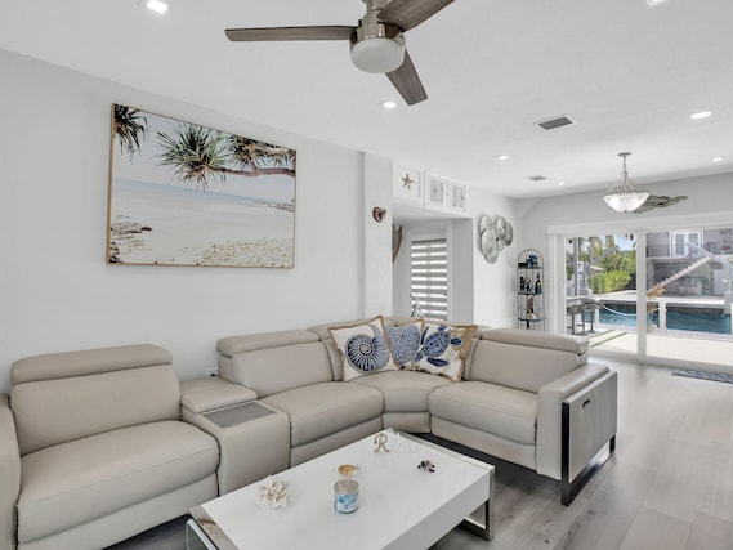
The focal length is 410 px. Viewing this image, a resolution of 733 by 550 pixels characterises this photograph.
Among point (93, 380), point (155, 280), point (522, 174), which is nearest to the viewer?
point (93, 380)

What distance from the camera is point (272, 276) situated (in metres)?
3.47

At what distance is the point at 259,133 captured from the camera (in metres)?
3.37

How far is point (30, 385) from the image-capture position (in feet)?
7.09

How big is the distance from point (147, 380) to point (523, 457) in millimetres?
2291

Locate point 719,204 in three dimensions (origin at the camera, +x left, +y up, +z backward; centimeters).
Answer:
(-433, 87, -484)

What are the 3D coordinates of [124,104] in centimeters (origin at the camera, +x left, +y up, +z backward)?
(157, 110, -268)

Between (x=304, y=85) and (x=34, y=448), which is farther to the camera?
(x=304, y=85)

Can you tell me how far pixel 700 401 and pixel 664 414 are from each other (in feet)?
2.30

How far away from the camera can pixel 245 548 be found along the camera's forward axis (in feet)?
4.57

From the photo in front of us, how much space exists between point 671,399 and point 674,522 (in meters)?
2.42

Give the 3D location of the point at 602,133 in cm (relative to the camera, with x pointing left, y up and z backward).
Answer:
(-206, 124, -348)

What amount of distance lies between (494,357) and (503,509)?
119 cm

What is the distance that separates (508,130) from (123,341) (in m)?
3.37

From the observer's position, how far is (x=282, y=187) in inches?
136

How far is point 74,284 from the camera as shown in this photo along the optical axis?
2527 millimetres

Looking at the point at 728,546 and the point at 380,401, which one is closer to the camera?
the point at 728,546

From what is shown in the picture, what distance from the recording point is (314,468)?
195 centimetres

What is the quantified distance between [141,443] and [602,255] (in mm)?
6325

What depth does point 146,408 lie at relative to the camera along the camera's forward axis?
2.37 m

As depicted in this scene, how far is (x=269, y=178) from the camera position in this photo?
3392mm

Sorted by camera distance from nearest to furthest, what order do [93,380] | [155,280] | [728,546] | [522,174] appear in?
[728,546] → [93,380] → [155,280] → [522,174]

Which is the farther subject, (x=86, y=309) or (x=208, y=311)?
(x=208, y=311)
